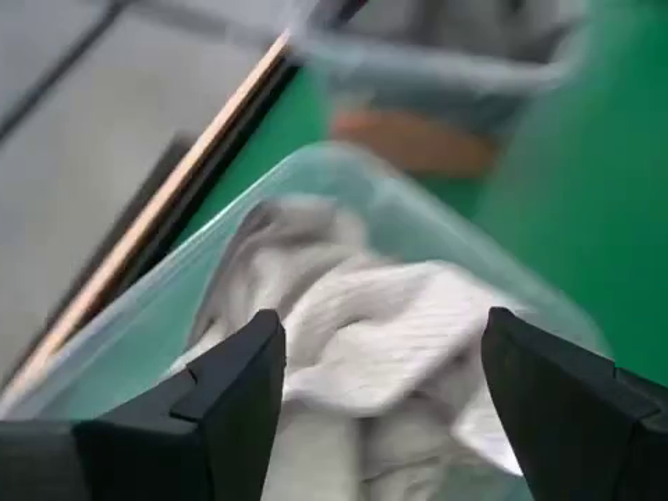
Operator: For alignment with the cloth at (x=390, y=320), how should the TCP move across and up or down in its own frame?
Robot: To line the gripper up with the cloth at (x=390, y=320) in its own frame, it should move 1.3cm to the right and 4.7cm down.
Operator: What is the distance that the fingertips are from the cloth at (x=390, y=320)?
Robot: Right now, the cloth at (x=390, y=320) is 10.5cm from the gripper tips.
